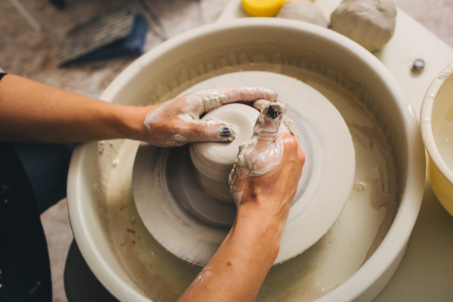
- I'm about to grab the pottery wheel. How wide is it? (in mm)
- 300mm, roughly.
